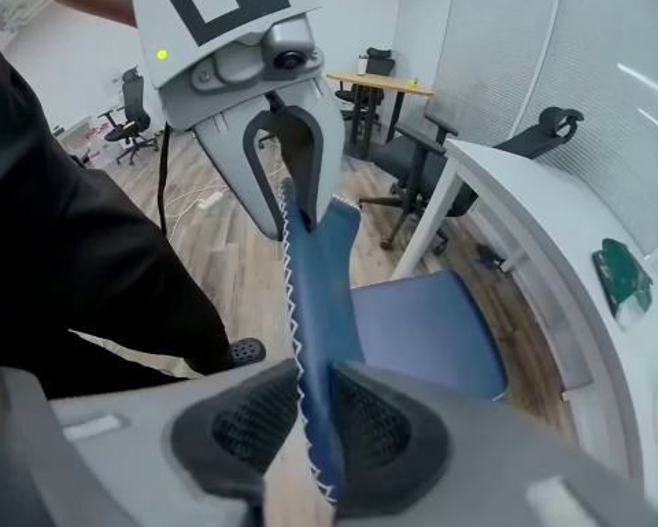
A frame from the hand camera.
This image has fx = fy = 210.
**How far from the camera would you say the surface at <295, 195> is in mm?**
170mm, roughly.

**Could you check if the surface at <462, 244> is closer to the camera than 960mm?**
nope

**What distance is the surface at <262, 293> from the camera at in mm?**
The depth is 998mm.

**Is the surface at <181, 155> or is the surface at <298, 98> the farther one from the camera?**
The surface at <181, 155> is more distant.

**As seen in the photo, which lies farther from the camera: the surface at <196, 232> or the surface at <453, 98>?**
That's the surface at <453, 98>.

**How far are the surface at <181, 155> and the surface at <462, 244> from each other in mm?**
About 2869mm, straight-line.

